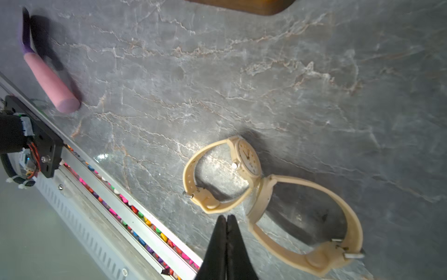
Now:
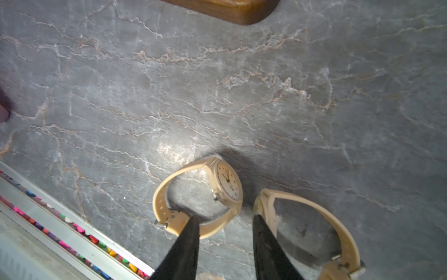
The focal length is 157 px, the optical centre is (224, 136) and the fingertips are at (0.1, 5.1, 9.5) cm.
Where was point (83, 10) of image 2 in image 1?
[135, 18]
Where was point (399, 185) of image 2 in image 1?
[439, 173]
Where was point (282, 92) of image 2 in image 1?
[305, 76]
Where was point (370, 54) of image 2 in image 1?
[403, 32]
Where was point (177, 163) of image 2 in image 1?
[204, 144]
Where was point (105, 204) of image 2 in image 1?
[144, 179]
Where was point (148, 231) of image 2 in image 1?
[178, 204]
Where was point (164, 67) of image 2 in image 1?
[196, 60]
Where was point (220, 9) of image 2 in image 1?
[245, 3]
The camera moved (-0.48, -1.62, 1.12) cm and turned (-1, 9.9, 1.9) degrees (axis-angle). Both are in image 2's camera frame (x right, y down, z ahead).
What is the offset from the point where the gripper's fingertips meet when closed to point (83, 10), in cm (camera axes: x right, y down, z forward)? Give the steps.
Match in image 1: (135, 18)
Lens distortion: small
With the camera's turn undone = (135, 18) rotated by (1, -9.9, -1.9) degrees = (88, 2)
Parallax in y = 2 − 10 = -8 px, too small to triangulate
Estimated depth ≈ 14.9 cm
Right of the camera ≈ -13.5 cm
Down from the camera ≈ -11.1 cm
From the fingertips = (right, down, depth) − fingertips = (-13.5, -11.1, 14.9) − (0.1, 5.1, 9.5) = (-13.6, -16.2, 5.4) cm
Between the fingers? no
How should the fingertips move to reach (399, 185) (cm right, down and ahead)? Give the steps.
Match in image 1: (439, 173)
Lens distortion: small
With the camera's turn undone = (439, 173) rotated by (1, -9.9, -1.9) degrees = (376, 158)
Parallax in y = 158 − 185 = -27 px
Pixels from centre = 158 − 136 = 22 px
Depth = (focal length × move down − pixels from centre × move ahead) ÷ parallax = (157 × (-1.62) − 22 × 1.12) ÷ (-27) = (-254.34 − 24.64) ÷ (-27) = -278.98 ÷ (-27) = 10.3 cm
Right of the camera ≈ 11.5 cm
Down from the camera ≈ 3.0 cm
From the fingertips = (right, down, depth) − fingertips = (11.5, 3.0, 10.3) − (0.1, 5.1, 9.5) = (11.4, -2.1, 0.8) cm
Between the fingers? no
